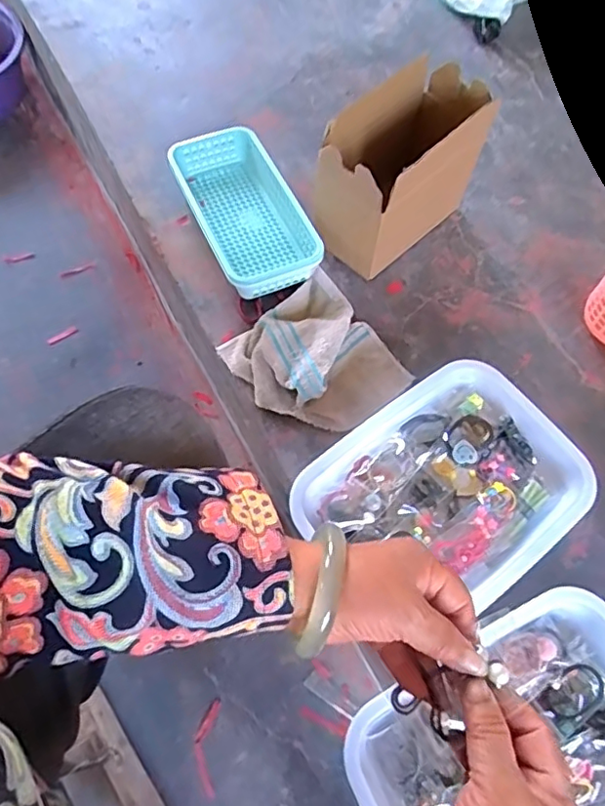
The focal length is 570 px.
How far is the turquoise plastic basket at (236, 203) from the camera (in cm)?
75.9
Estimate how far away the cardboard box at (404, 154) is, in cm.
71.5
